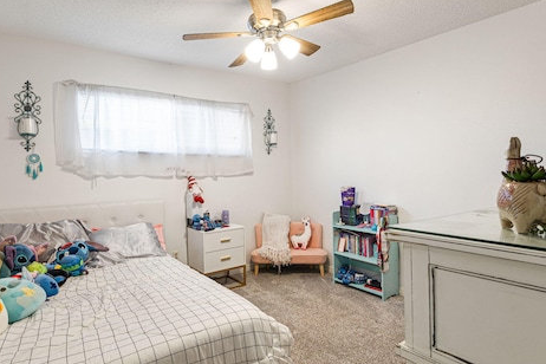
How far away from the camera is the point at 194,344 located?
5.11 feet

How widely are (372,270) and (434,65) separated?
216cm

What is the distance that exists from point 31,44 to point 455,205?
4017mm

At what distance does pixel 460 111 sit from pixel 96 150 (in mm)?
3375

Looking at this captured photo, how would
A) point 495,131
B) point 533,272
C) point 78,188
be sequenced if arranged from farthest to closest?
point 78,188
point 495,131
point 533,272

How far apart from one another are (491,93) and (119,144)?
11.2 ft

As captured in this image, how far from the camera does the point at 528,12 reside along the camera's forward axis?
7.83 feet

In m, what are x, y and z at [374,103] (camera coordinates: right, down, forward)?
(1.09, -0.85, 3.50)

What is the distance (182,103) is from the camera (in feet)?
12.1

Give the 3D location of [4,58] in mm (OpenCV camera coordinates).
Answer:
(-2294, -1057, 2754)

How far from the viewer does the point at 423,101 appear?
3.07 metres

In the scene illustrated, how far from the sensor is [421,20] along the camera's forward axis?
103 inches

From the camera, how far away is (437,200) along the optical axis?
3.02 metres

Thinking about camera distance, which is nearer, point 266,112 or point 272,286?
point 272,286

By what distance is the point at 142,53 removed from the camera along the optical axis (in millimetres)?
3268

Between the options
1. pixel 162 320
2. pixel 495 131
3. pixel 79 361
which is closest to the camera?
pixel 79 361

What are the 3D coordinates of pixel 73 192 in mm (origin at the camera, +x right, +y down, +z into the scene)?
(-1877, 90, 3082)

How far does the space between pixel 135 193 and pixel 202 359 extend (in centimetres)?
227

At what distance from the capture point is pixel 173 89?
11.9 feet

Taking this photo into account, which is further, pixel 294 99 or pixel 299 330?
pixel 294 99

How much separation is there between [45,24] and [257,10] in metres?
1.88

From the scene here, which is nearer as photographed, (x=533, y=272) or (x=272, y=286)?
(x=533, y=272)

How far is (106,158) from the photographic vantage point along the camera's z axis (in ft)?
10.6
